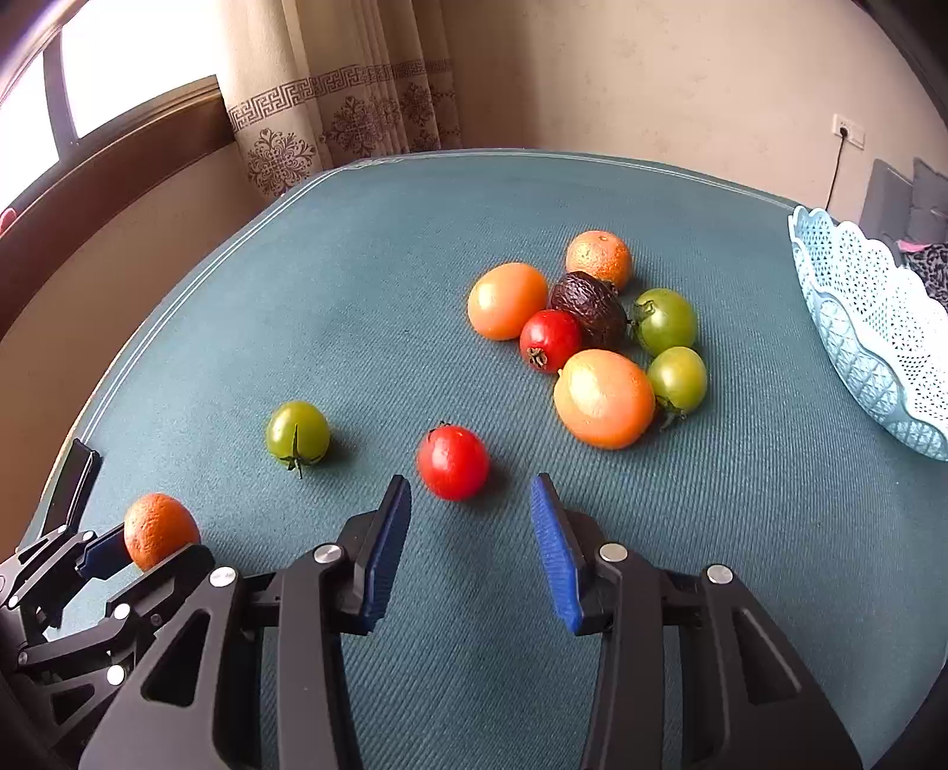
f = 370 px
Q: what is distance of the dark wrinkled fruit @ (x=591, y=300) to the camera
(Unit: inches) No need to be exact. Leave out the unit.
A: 6
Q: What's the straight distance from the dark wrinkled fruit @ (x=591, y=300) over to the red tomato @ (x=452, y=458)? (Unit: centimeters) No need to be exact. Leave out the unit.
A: 9
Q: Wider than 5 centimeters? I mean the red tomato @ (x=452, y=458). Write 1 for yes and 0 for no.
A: 0
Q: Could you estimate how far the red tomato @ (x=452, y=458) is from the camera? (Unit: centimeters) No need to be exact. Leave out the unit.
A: 13
